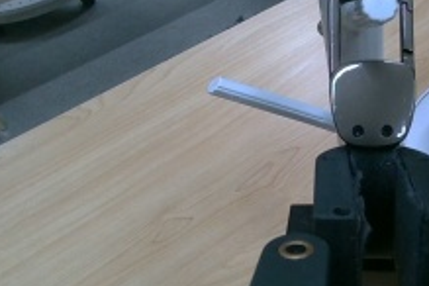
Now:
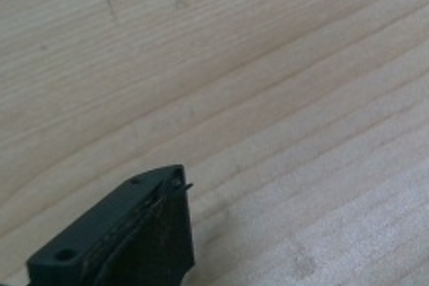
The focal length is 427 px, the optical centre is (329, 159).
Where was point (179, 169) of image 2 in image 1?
on the gripper
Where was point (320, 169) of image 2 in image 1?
out of view
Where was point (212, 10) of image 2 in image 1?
out of view
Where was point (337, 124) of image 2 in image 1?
out of view
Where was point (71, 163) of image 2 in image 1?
out of view
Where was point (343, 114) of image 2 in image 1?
out of view
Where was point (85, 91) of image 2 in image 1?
out of view
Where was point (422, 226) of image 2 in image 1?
out of view
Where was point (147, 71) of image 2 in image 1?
out of view
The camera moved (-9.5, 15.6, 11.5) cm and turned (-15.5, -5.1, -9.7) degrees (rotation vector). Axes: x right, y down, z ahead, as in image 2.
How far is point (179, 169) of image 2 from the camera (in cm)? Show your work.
Match in image 1: it moves with the camera, so can't triangulate
Depth by eye ≈ 8.6 cm
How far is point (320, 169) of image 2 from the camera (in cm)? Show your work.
Match in image 1: out of view, so can't triangulate
Depth by eye ≈ 11.1 cm
